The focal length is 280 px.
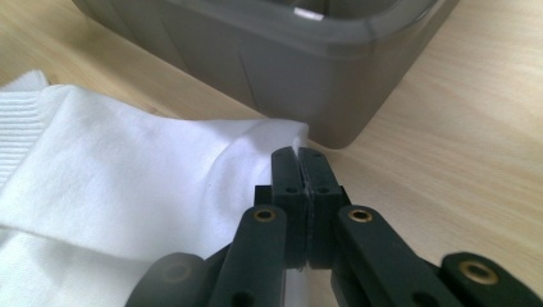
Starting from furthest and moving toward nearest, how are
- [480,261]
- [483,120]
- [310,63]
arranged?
[483,120]
[310,63]
[480,261]

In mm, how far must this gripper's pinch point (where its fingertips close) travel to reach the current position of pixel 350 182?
41

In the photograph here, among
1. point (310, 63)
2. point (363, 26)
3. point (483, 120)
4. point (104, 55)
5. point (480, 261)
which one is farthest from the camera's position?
point (104, 55)

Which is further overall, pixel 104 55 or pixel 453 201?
pixel 104 55

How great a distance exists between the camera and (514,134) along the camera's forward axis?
14.0 centimetres

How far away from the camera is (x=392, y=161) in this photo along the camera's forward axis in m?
0.142

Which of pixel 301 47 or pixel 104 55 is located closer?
pixel 301 47

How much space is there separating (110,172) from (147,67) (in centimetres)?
10.7

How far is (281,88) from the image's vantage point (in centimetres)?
12.7

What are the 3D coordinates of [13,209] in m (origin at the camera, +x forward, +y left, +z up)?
(0.138, 0.128, -0.027)

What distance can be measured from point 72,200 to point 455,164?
0.597ft

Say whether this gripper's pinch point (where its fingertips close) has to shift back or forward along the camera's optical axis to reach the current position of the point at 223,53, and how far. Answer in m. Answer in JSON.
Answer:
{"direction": "forward", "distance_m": 0.022}

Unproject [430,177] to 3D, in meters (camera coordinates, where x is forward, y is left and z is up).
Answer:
(0.135, -0.078, -0.011)

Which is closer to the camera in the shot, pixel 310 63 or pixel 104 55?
pixel 310 63

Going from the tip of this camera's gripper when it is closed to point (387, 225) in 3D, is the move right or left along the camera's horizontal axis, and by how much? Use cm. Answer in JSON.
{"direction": "right", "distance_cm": 1.9}

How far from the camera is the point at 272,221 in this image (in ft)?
0.224

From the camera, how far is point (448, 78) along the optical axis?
164 millimetres

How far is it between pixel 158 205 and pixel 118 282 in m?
0.030

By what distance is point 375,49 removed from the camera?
7.8 centimetres

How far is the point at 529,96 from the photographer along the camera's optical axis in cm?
15.1

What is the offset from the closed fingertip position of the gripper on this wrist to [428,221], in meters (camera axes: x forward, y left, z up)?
(0.011, -0.062, -0.022)

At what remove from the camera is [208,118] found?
17.2 centimetres

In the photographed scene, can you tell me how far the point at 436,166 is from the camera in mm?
137

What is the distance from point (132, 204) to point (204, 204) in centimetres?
3.3

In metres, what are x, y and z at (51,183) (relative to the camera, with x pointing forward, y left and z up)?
(0.133, 0.106, -0.014)

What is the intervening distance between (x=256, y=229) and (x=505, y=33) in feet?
0.697

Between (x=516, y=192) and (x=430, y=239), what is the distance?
4.7 centimetres
